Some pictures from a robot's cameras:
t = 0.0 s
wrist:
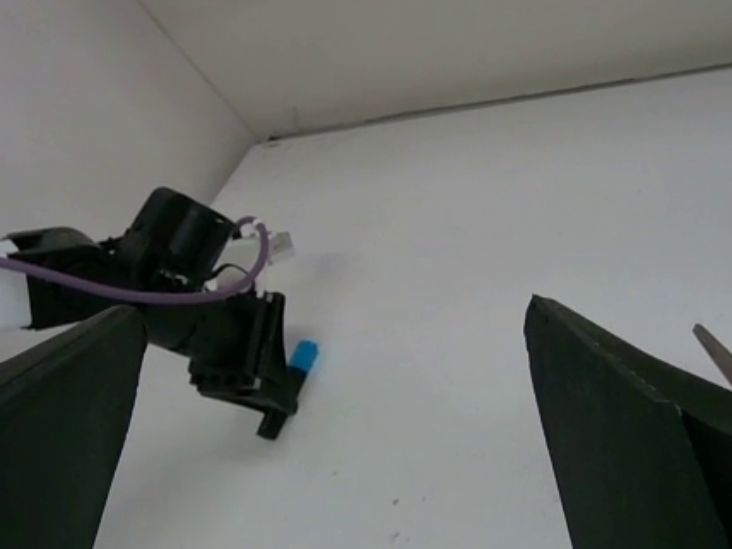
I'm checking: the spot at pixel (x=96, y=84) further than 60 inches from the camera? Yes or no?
No.
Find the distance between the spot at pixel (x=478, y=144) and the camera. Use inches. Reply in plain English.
Maybe 31.1 inches.
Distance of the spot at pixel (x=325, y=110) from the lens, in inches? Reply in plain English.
39.3 inches, roughly.
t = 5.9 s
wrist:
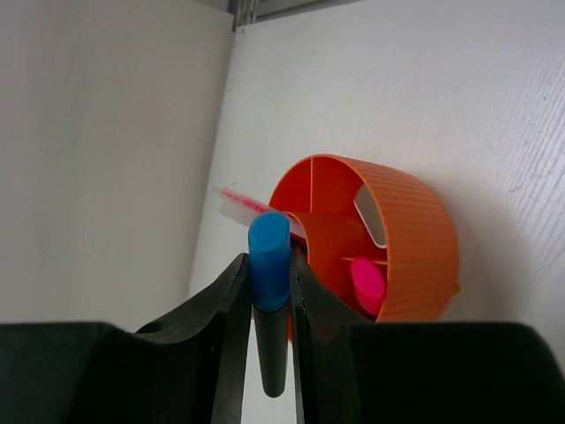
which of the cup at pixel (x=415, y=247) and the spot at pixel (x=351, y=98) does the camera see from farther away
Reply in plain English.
The spot at pixel (x=351, y=98) is further.
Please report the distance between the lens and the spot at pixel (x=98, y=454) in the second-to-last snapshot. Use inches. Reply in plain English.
It's about 4.9 inches away.
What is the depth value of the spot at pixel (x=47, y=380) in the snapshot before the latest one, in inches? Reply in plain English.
Roughly 4.1 inches from the viewpoint.
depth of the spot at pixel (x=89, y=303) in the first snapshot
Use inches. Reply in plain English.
Looks like 19.0 inches.
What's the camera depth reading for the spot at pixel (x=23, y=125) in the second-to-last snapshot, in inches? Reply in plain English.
I'd say 33.9 inches.
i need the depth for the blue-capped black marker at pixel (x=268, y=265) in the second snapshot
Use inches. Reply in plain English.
5.1 inches.
